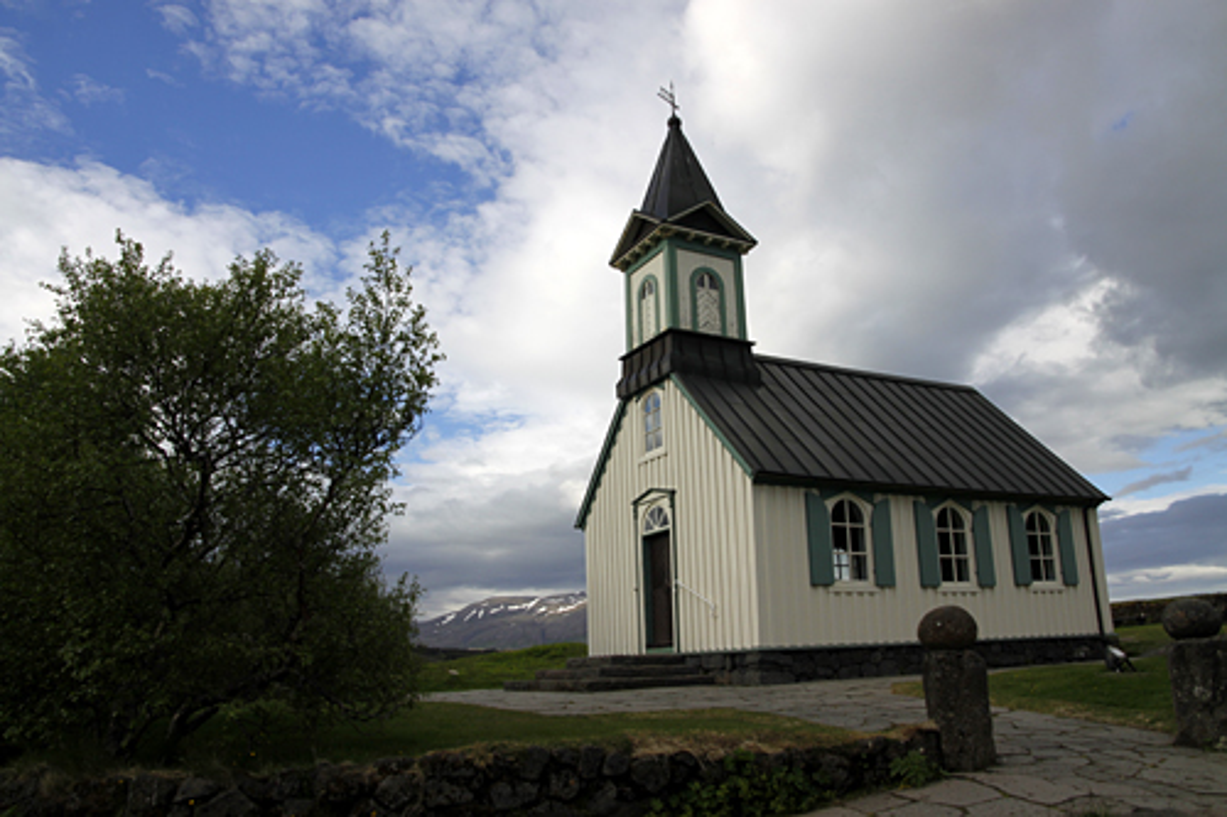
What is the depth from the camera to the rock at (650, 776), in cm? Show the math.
Edges: (630, 773), (670, 773)
Real span across the view ≈ 29.5 cm
Apparent span = 670 - 630 = 40 px
Focal length ≈ 860 px
Distance from the camera = focal length × real span / apparent span = 860 × 29.5 / 40 = 634.2 cm
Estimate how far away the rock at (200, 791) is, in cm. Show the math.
Edges: (177, 790), (220, 789)
Real span across the view ≈ 27.8 cm
Apparent span = √((220 - 177)² + (790 - 789)²) = 43 px
Distance from the camera = focal length × real span / apparent span = 860 × 27.8 / 43 = 556.0 cm
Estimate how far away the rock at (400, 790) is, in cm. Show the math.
Edges: (374, 792), (419, 792)
Real span across the view ≈ 30.5 cm
Apparent span = 419 - 374 = 45 px
Distance from the camera = focal length × real span / apparent span = 860 × 30.5 / 45 = 582.9 cm
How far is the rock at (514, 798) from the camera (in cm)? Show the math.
Edges: (489, 796), (537, 796)
Real span across the view ≈ 33.6 cm
Apparent span = 537 - 489 = 48 px
Distance from the camera = focal length × real span / apparent span = 860 × 33.6 / 48 = 602.0 cm
